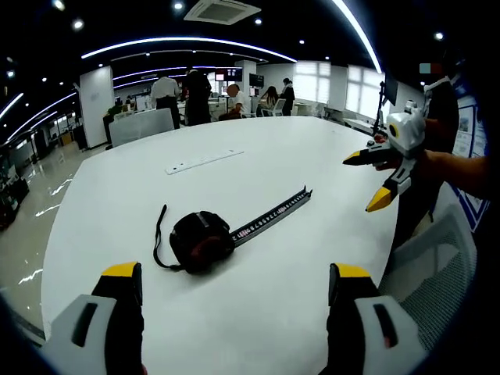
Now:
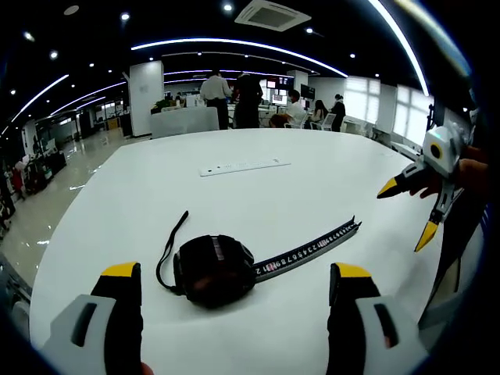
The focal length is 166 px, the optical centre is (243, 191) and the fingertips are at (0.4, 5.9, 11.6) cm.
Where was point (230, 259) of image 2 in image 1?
[213, 226]
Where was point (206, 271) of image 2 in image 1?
[197, 240]
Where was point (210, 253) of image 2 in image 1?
[198, 223]
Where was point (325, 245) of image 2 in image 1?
[283, 211]
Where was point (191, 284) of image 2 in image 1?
[189, 252]
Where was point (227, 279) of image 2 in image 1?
[213, 243]
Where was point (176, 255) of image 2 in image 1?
[172, 234]
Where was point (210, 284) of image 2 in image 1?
[201, 250]
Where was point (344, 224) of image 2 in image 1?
[297, 193]
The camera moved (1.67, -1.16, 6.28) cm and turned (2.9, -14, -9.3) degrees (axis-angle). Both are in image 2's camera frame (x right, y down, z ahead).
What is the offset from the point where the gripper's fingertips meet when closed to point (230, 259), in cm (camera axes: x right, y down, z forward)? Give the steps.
Match in image 1: (213, 226)
Lens distortion: too large to triangulate
Estimated depth ≈ 14.1 cm
Right of the camera ≈ -1.1 cm
Down from the camera ≈ 6.2 cm
Offset = (right, down, depth) − fingertips = (-1.1, 6.2, 14.1) − (0.4, 5.9, 11.6) = (-1.5, 0.3, 2.5) cm
Between the fingers? no
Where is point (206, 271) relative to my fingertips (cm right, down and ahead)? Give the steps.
Match in image 1: (197, 240)
Lens distortion: too large to triangulate
Estimated depth ≈ 13.1 cm
Right of the camera ≈ -3.2 cm
Down from the camera ≈ 7.0 cm
Offset = (right, down, depth) − fingertips = (-3.2, 7.0, 13.1) − (0.4, 5.9, 11.6) = (-3.6, 1.1, 1.5) cm
Between the fingers? no
